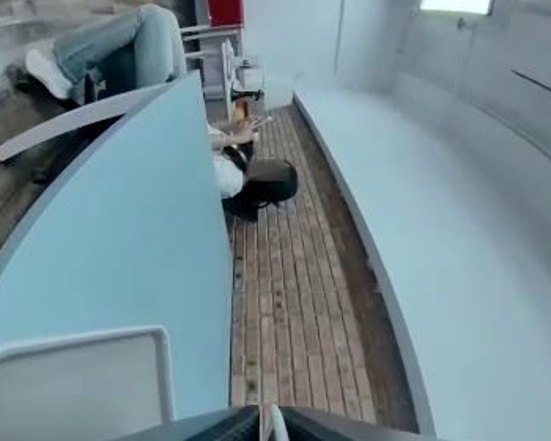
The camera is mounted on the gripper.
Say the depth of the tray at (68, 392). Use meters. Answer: Its depth is about 0.090 meters.
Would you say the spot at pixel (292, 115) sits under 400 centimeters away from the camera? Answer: Yes.
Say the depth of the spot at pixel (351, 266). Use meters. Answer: It's about 1.115 meters away.
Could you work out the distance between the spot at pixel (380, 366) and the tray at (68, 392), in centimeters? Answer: Roughly 94.8 centimeters in a straight line.
